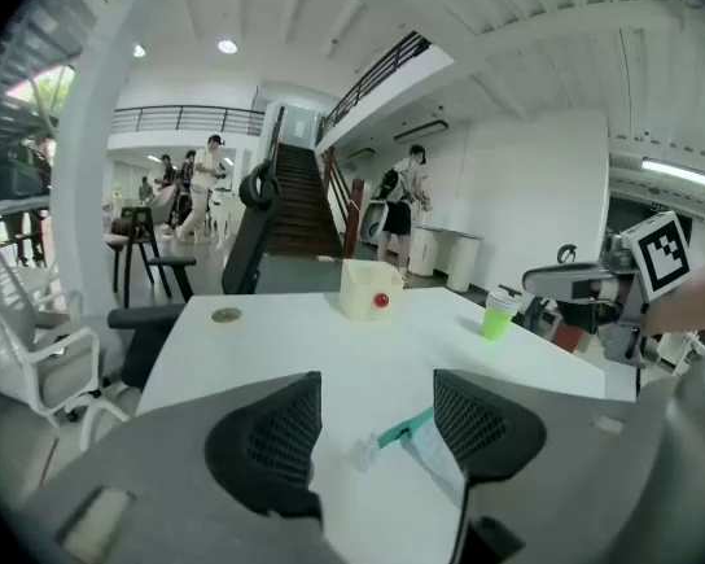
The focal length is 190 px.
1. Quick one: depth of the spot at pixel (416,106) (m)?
around 2.24 m
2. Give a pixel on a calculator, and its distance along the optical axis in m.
not visible
